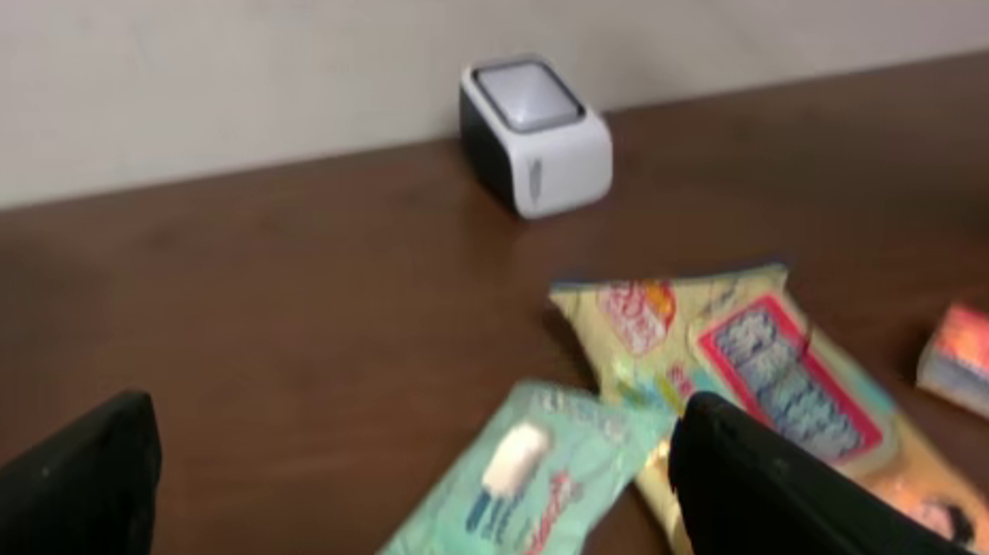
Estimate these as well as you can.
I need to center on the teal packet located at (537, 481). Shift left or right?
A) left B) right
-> B
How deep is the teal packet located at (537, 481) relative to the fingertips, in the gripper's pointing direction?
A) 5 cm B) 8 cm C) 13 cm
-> C
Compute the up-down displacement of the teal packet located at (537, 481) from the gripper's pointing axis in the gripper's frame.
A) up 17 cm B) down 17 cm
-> B
